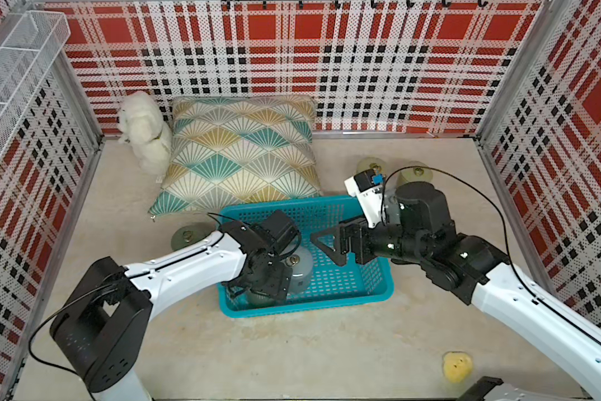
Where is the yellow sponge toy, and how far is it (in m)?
(456, 365), 0.801 m
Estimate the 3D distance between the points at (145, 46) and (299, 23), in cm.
39.6
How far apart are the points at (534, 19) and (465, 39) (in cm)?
15.5
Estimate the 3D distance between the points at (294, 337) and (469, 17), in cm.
85.0
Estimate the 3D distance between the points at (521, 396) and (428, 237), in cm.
27.9
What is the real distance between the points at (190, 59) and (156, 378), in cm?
76.5
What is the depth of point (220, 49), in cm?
106.8
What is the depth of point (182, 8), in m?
0.97
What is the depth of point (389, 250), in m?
0.64
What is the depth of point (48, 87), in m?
1.05
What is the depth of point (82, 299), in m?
0.47
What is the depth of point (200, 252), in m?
0.57
